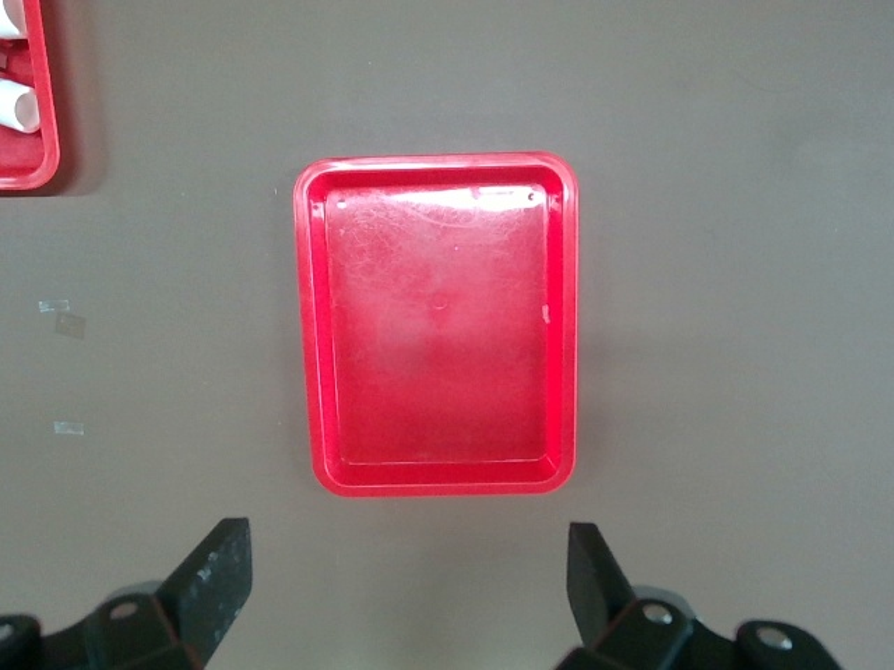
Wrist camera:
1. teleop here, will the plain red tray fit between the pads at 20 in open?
yes
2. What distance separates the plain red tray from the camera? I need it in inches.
approximately 21.7 in
